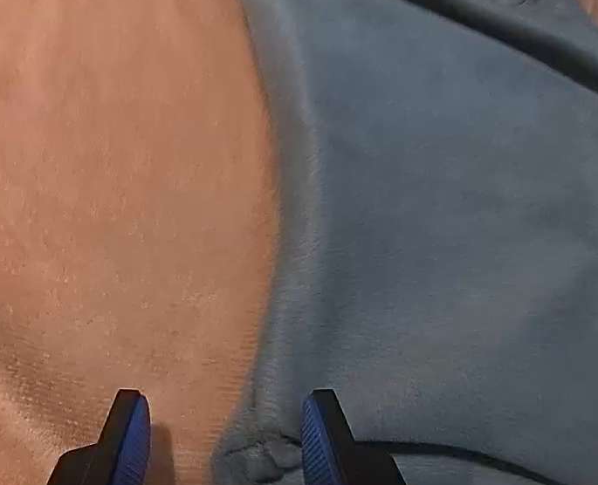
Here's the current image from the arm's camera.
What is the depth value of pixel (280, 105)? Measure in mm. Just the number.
184
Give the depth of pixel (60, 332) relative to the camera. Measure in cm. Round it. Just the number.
13
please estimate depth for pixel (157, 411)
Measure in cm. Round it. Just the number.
13
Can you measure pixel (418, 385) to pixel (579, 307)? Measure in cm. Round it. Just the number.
8
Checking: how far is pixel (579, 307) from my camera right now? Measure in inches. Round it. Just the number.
7
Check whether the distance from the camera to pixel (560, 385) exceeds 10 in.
No
